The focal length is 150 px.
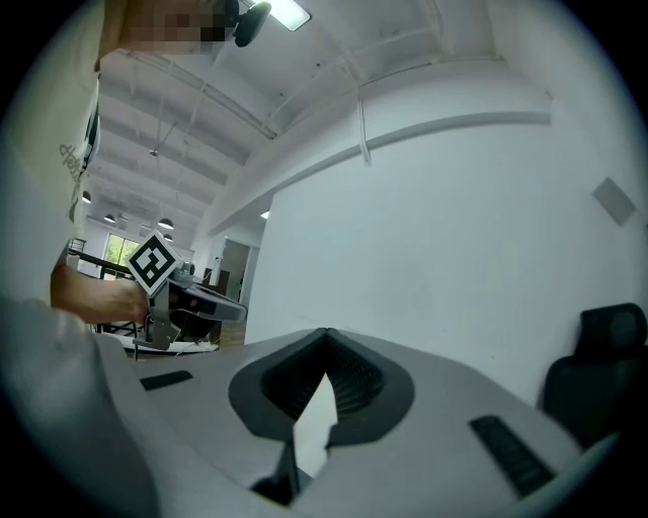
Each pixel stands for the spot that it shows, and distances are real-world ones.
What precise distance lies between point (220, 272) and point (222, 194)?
2.458m

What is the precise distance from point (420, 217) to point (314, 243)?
1.907 ft

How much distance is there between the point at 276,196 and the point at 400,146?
113.4 cm

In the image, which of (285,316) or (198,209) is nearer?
(285,316)

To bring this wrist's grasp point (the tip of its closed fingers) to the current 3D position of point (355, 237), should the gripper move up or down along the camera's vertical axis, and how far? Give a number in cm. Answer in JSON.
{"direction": "up", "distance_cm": 15.6}

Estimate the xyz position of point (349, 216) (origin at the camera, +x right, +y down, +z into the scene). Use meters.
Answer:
(0.130, -0.226, 0.801)

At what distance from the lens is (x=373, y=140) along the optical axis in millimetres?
783

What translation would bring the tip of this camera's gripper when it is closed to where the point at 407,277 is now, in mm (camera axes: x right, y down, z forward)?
(326, 24, 448)

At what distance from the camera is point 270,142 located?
206.4 cm

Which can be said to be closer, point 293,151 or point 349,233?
point 349,233

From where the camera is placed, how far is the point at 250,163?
2.397 meters

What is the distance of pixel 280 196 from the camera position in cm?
134.5

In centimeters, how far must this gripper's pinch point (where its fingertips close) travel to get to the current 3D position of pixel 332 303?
64.5

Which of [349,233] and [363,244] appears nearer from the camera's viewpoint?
[363,244]

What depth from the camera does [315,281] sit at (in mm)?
829

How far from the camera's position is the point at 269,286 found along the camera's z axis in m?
1.080

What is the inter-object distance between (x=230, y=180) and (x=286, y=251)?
3459 millimetres

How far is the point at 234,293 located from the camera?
453.9cm

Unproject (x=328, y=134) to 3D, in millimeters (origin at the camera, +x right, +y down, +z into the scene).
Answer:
(25, -1054, 1094)

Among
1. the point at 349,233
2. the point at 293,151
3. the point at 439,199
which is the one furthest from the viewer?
the point at 293,151

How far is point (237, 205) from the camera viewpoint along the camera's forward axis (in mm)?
2015

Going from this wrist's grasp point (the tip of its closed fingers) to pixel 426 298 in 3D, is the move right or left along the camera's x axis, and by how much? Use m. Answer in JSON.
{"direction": "right", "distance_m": 0.376}

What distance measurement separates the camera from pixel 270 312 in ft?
3.289

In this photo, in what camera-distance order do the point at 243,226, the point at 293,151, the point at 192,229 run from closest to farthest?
the point at 293,151 → the point at 243,226 → the point at 192,229

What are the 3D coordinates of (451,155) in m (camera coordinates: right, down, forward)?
(0.598, -0.491, 0.526)

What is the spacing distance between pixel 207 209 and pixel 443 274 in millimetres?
6389

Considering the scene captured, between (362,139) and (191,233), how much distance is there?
6916mm
